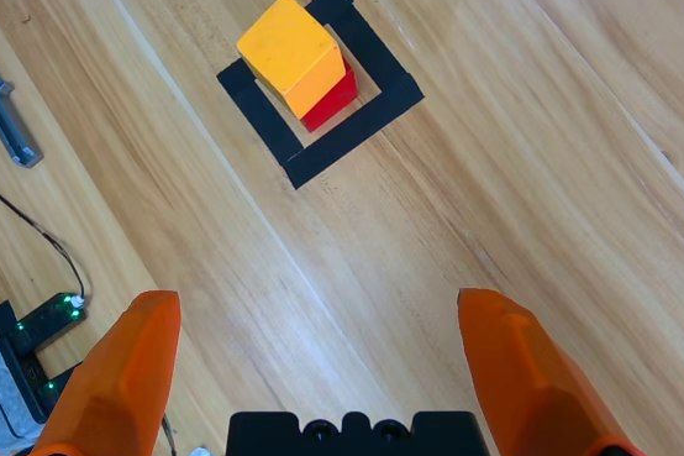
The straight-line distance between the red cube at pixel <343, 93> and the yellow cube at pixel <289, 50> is 6.3 centimeters.
